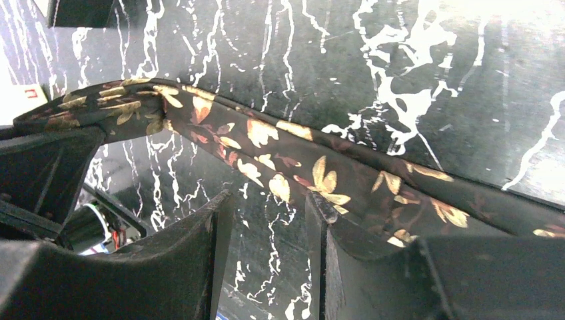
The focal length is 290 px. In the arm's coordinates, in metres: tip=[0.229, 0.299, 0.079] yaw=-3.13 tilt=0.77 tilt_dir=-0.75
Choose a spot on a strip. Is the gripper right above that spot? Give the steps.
Strip: at (300, 167)
Going straight down, the gripper lands at: (315, 165)
Error right in the image ≈ -0.012 m
Error up in the image ≈ -0.004 m
Image right, in the arm's axes = (cos(yaw), sin(yaw)) = (cos(-3.13), sin(-3.13)) = (-1.000, -0.012)
Image up, in the arm's axes = (-sin(yaw), cos(yaw)) = (0.012, -1.000)
Move = error right · image right + error up · image up = -0.012 · (-1.000, -0.012) + (-0.004) · (0.012, -1.000) = (0.012, 0.004) m
Target = tip + move = (0.229, 0.299) + (0.012, 0.004) = (0.241, 0.303) m
Length of the move = √(0.012² + 0.004²) = 0.013 m
Lined up (within 0.02 m)? 0.013 < 0.02, so yes
